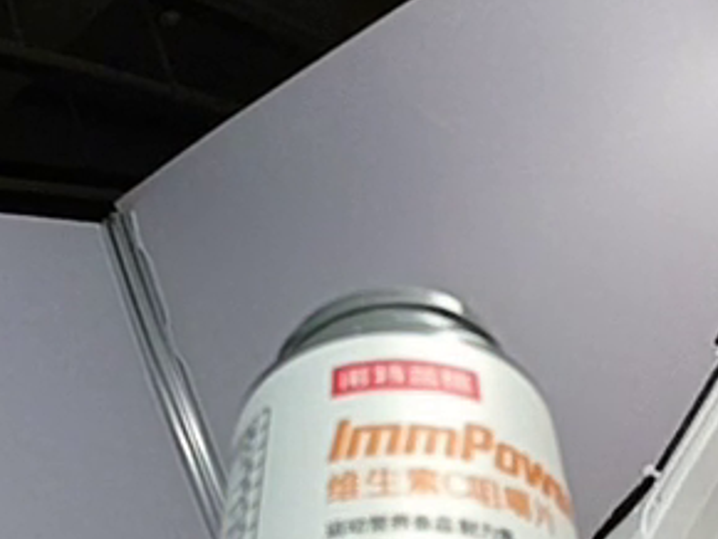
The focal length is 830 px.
**does the camera sit more than 30 centimetres from point (271,381)
Return a boolean.**
False

**does the camera sit more than 200 centimetres from point (40,409)
Return a boolean.**
False

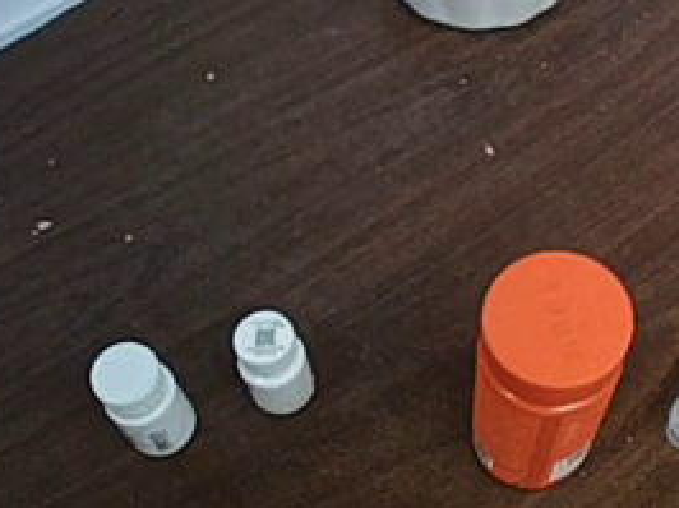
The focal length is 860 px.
**does the camera sit more than 27 centimetres from point (570,1)
Return a boolean.**
True

**does the camera sit more than 100 centimetres from point (675,220)
Return a boolean.**
False

